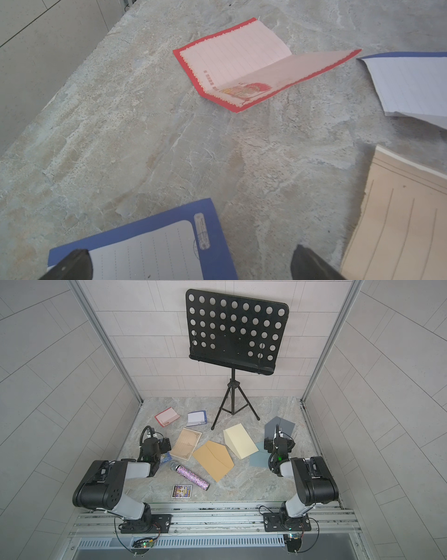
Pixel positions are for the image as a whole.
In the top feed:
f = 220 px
(1) Would the surface at (217, 161) be farther from the viewpoint than the red-edged sheet @ (233, 63)? Yes or no?
Solution: no
(2) Please report the distance between the lens and the surface at (301, 17).
Solution: 30.4 cm
(3) What's the camera's distance to the surface at (57, 206)?
Solution: 15.8 cm
(4) Is the surface at (424, 241) at less than 30 cm from the camera? Yes or no?
Solution: yes
(5) Along the viewing direction, how far away is the surface at (433, 232)?
Solution: 16.2 cm
(6) What's the range from the camera to the surface at (365, 56)?
Solution: 25.9 cm
